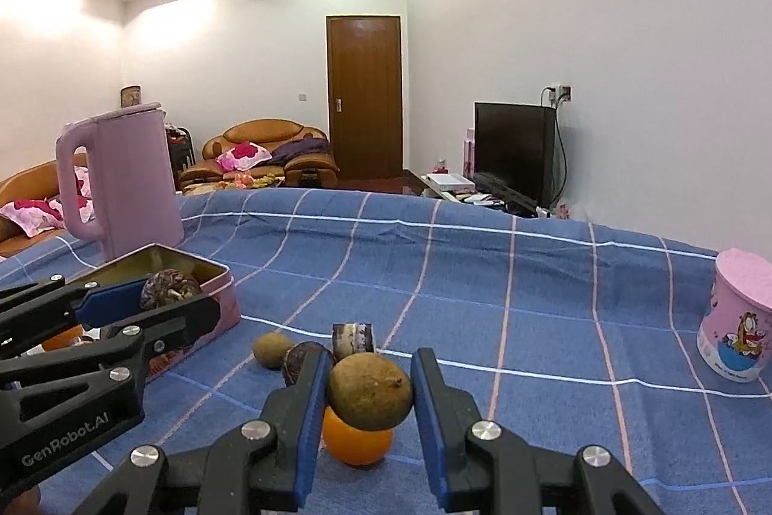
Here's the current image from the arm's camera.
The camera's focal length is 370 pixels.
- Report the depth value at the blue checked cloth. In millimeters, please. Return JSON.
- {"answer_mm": 292}
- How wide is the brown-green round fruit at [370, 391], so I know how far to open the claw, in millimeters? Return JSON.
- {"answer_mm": 26}
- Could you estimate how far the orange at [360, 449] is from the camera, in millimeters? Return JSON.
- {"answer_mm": 171}
